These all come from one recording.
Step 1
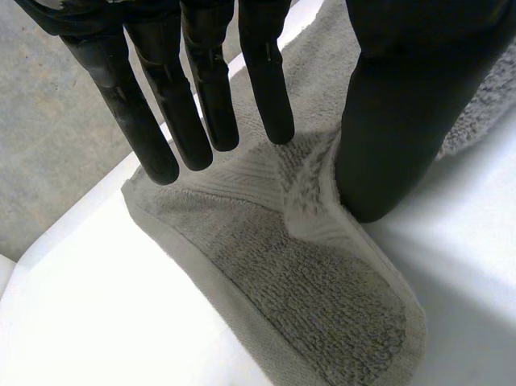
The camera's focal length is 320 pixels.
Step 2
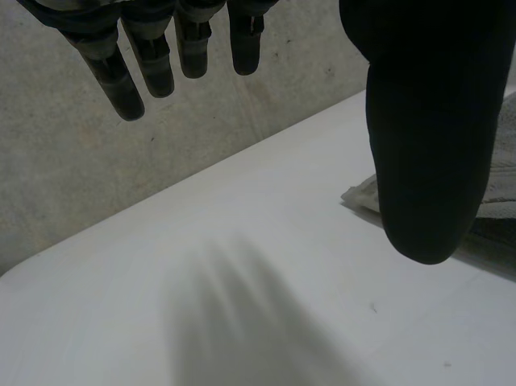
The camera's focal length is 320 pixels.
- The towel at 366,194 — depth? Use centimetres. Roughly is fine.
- 30 cm
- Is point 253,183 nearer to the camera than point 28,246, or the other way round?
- point 253,183
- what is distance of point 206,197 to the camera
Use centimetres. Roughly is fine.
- 50 cm
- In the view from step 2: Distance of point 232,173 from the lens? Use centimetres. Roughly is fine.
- 56 cm
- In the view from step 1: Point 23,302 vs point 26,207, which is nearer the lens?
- point 23,302
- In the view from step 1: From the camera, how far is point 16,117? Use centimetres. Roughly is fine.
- 53 cm
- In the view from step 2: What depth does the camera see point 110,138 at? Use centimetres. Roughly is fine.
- 59 cm
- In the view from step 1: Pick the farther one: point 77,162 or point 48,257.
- point 77,162
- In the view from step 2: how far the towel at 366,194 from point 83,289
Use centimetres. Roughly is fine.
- 34 cm
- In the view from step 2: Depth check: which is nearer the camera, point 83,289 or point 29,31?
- point 83,289
